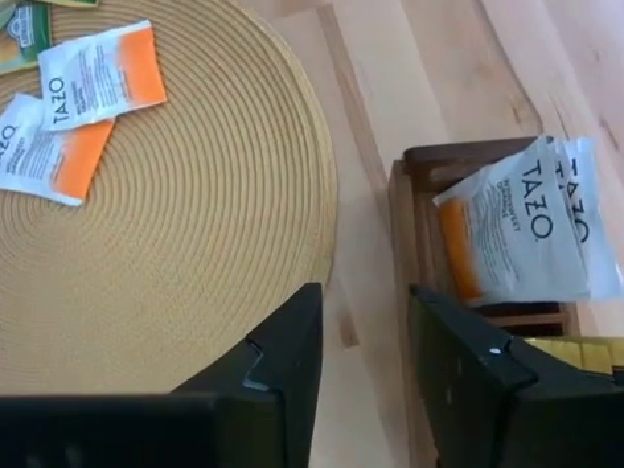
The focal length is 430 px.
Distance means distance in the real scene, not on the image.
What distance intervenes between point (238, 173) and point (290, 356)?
0.217m

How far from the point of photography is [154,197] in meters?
0.278

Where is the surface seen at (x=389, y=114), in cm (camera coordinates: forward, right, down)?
(27.1, 4.9, -7.6)

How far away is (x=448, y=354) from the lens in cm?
8.0

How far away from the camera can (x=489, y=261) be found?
204 mm

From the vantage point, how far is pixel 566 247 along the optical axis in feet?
0.545

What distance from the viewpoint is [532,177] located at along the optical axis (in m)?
0.181

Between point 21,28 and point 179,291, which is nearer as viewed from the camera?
point 179,291

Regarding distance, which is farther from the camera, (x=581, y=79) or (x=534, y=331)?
(x=581, y=79)

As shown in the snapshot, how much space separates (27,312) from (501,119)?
0.318 meters

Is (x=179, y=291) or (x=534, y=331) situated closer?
(x=534, y=331)

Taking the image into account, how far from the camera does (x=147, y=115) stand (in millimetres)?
289

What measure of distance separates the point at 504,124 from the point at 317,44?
0.132m

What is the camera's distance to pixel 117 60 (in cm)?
29.0

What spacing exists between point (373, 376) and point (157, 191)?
17.5cm

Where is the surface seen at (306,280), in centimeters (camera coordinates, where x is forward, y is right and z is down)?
(25.6, -0.3, 2.8)

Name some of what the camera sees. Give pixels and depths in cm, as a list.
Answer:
- orange sachets (513,224): 18.8 cm

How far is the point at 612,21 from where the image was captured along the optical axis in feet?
0.863
